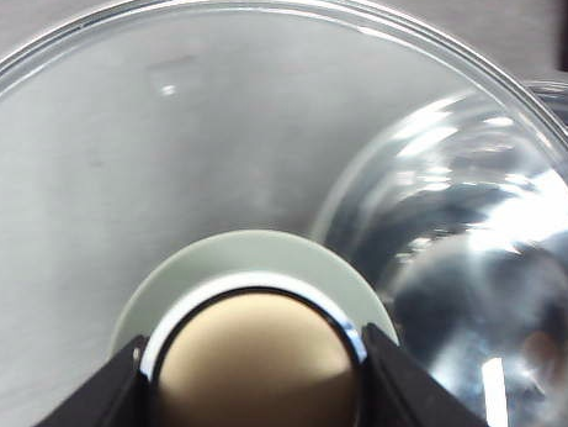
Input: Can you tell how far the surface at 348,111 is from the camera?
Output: 44.5 cm
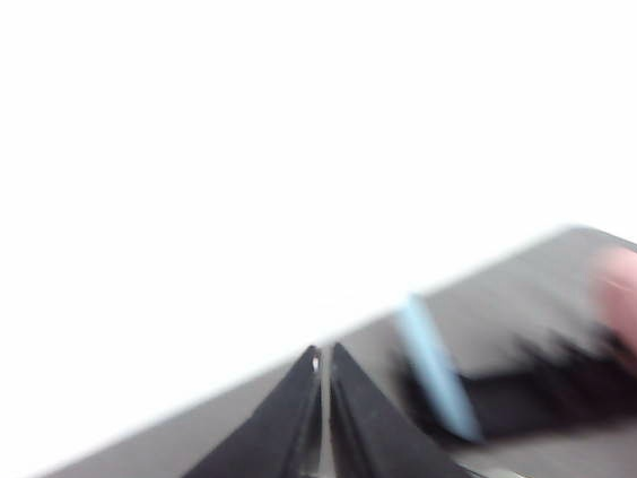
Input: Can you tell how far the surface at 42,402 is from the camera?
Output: 70.7 cm
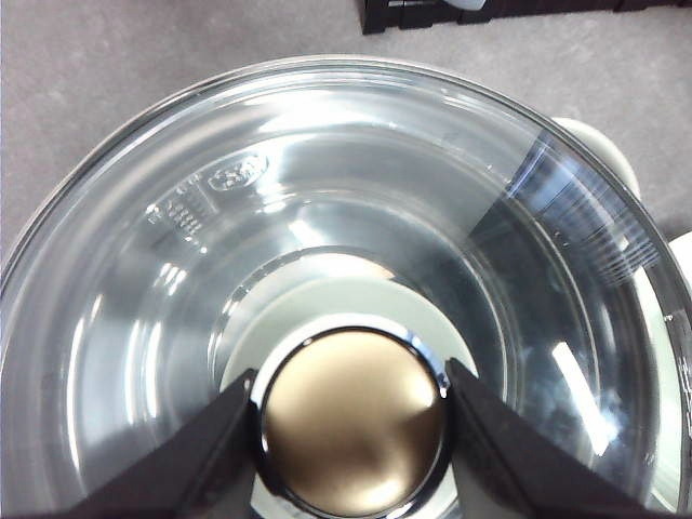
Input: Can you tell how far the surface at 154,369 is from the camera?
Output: 20.1 cm
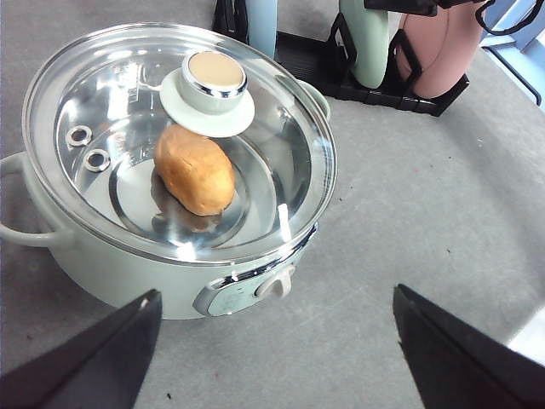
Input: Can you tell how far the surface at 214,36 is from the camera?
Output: 37.9 cm
